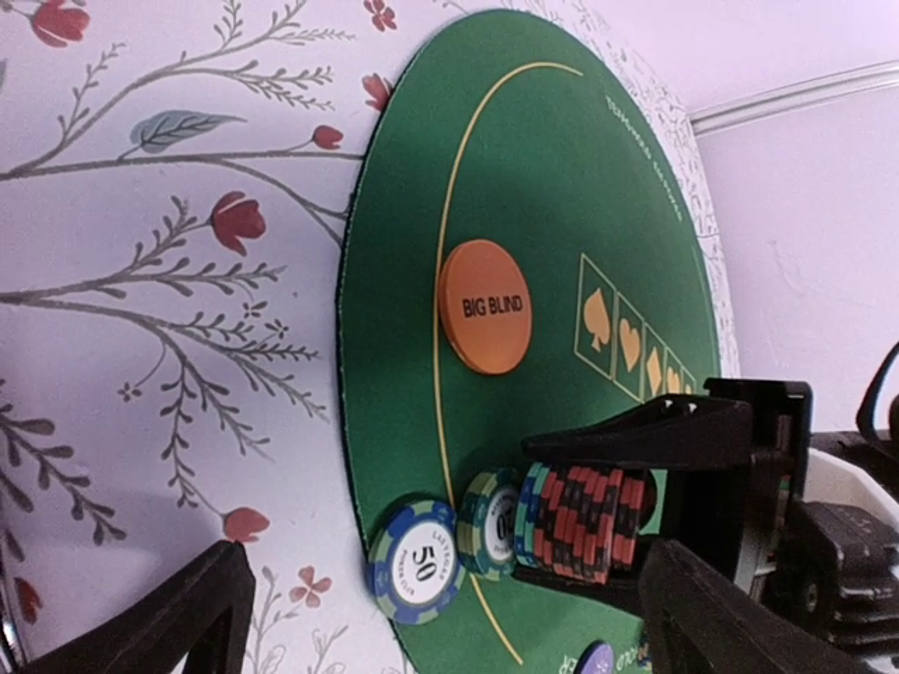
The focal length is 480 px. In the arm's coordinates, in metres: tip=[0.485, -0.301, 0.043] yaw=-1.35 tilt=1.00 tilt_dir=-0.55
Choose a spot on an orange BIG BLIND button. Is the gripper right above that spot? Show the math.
Orange BIG BLIND button: pixel (482, 288)
Going straight down, the gripper lands at: (342, 541)
Error right in the picture ≈ 0.051 m
Error up in the picture ≈ 0.081 m
Picture right, in the arm's axes = (cos(yaw), sin(yaw)) = (cos(-1.35), sin(-1.35)) = (0.219, -0.976)
Picture up, in the arm's axes = (-sin(yaw), cos(yaw)) = (0.976, 0.219)
Move = error right × picture right + error up × picture up = 0.051 × (0.219, -0.976) + 0.081 × (0.976, 0.219) = (0.090, -0.032) m
New position = tip + move = (0.485, -0.301) + (0.090, -0.032) = (0.575, -0.333) m
Length of the move = √(0.090² + (-0.032)²) = 0.096 m
Lined up (within 0.02 m)? 0.096 ≥ 0.02, so no
